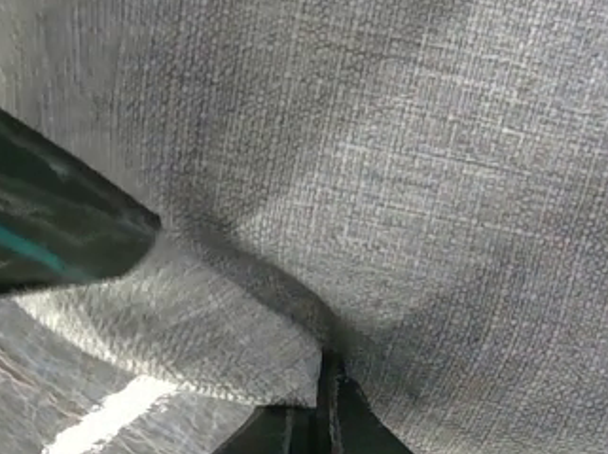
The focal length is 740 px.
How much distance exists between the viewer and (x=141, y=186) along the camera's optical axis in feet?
0.429

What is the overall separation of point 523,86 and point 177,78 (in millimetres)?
55

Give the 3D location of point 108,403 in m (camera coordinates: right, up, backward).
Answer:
(-0.046, -0.042, -0.175)

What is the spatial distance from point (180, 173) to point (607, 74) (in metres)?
0.070

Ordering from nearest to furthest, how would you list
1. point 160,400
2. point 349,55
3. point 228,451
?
point 228,451, point 349,55, point 160,400

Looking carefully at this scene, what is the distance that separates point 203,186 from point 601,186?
65mm

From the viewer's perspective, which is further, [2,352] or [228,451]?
[2,352]

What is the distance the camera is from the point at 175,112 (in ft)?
0.412

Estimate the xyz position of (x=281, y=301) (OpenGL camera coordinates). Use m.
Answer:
(-0.004, -0.014, -0.134)

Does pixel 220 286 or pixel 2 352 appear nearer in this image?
pixel 220 286

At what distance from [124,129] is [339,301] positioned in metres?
0.048

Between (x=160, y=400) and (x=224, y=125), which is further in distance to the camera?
(x=160, y=400)

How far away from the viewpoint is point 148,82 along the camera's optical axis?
125 millimetres

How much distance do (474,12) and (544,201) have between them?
32 millimetres

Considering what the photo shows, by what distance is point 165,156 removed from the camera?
128 mm

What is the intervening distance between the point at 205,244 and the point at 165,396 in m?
0.053

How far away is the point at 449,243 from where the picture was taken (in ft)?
0.407

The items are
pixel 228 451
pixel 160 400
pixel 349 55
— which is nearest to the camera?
pixel 228 451

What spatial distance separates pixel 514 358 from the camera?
0.423ft

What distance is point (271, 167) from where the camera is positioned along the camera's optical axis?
12.6cm

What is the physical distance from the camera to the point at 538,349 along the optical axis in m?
0.127

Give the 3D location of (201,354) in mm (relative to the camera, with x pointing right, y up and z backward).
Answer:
(-17, -21, -123)

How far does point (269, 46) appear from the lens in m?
0.119
